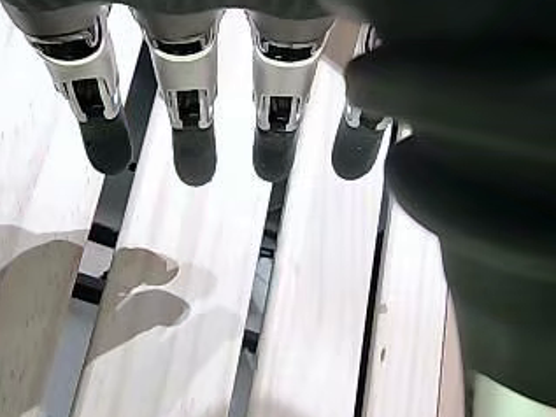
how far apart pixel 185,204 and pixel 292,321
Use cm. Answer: It's about 8.2 cm.
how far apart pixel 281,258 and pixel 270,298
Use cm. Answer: It's about 2.2 cm.
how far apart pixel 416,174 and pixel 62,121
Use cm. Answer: It's about 17.2 cm.
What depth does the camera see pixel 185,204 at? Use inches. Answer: Maybe 9.5 in.
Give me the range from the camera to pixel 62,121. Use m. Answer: Somewhere near 0.209 m.
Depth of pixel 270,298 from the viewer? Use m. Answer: Close to 0.264 m.
